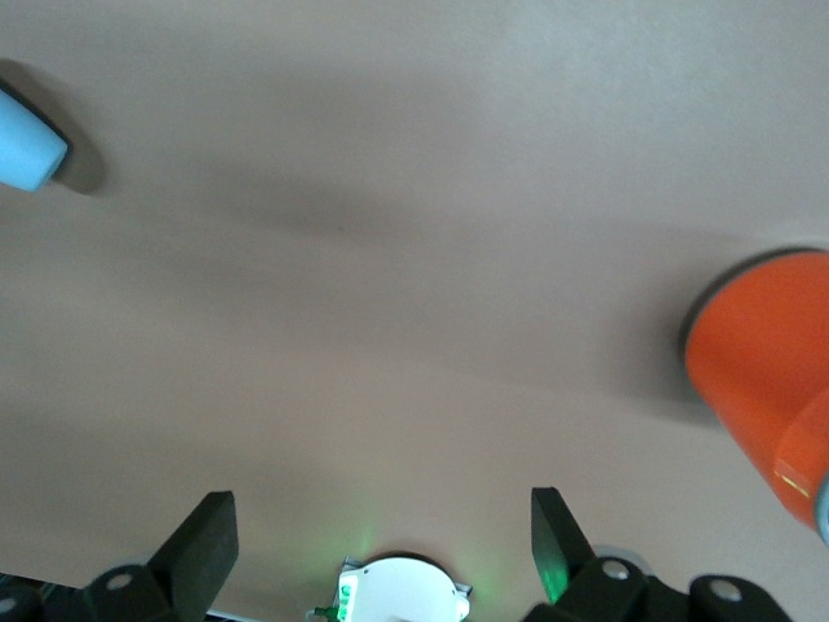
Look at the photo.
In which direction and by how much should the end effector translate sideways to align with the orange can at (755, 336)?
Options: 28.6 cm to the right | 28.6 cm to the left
28.6 cm to the right
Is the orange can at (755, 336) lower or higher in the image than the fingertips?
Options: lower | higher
higher
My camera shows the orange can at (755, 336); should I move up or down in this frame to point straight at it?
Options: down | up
up
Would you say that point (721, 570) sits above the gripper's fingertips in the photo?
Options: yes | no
no
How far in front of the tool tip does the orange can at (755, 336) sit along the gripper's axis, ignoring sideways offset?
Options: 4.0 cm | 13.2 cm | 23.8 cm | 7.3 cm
23.8 cm
